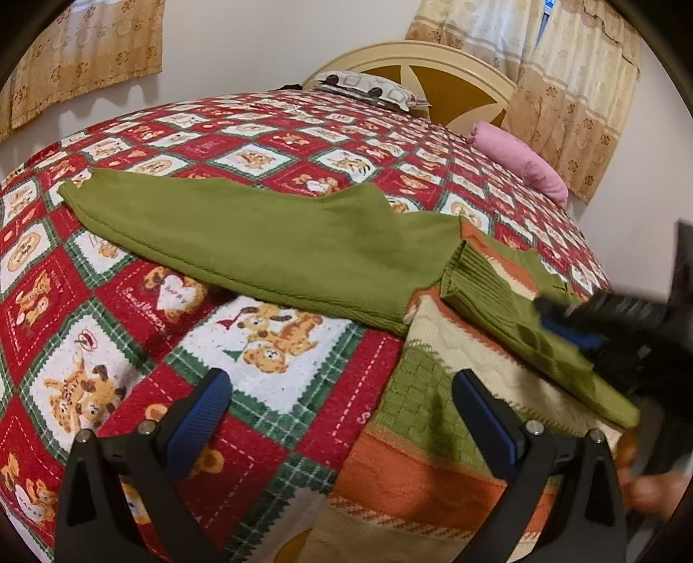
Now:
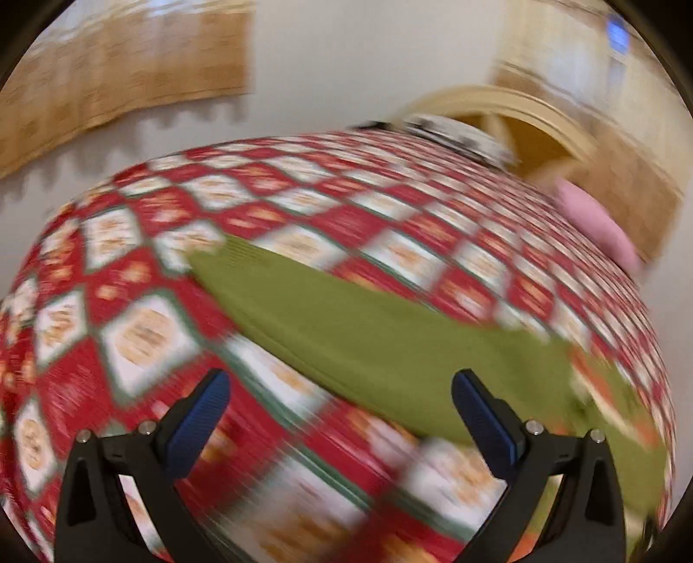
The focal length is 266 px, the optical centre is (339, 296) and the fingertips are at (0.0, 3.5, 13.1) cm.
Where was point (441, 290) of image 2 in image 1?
[284, 178]
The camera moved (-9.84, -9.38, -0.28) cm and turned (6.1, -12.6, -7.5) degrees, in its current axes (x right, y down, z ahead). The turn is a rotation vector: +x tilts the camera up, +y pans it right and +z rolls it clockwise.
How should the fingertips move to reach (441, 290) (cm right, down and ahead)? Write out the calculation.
Same point in image 1: (284, 178)
Lens distortion: too large to triangulate
Depth ≈ 27.7 cm
Right of the camera ≈ 11.2 cm
Down from the camera ≈ -0.6 cm
From the fingertips = (right, down, depth) - fingertips = (11.2, -0.6, 27.7) - (0.0, 3.5, 13.1) = (11.2, -4.1, 14.6) cm
Would the fingertips close on that exact spot? no
